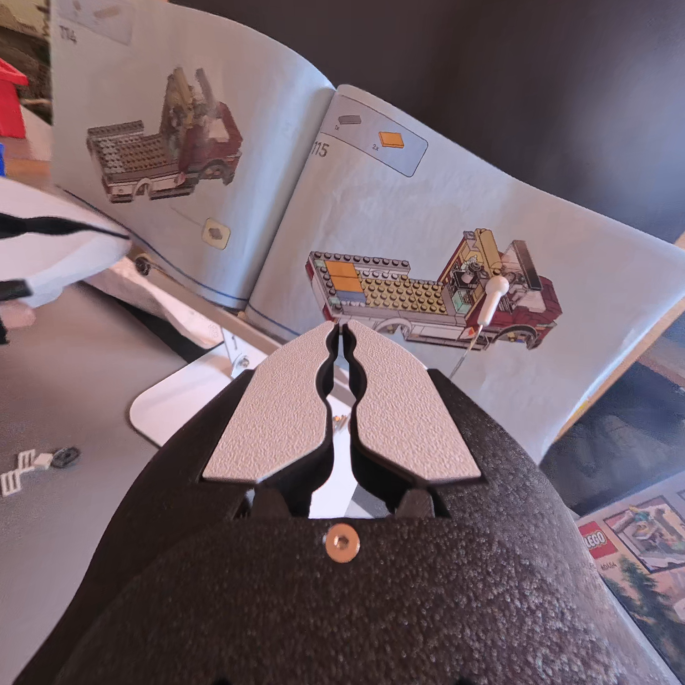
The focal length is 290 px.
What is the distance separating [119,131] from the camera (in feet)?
0.57

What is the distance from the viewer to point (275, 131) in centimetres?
14.1

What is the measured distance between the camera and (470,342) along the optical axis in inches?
6.04

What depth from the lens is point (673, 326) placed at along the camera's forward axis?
1623mm

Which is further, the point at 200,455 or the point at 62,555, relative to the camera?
the point at 62,555

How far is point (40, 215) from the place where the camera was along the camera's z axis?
0.477 ft

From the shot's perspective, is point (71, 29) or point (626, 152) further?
point (71, 29)

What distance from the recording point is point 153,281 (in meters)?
0.18

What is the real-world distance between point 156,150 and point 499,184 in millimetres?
186

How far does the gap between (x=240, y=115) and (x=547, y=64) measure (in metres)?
0.14

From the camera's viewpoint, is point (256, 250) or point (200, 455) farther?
point (256, 250)

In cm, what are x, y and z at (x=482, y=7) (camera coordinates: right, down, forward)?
(6.0, -14.4, 12.3)

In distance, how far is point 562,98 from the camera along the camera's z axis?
12.4 cm

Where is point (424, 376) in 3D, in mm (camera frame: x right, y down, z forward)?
(27, 11, 93)

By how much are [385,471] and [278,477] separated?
0.03m

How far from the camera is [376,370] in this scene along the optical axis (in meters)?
0.10

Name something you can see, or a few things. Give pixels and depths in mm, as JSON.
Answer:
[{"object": "open instruction booklet", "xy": [370, 207], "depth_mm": 145}]

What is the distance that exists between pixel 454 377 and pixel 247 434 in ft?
0.40
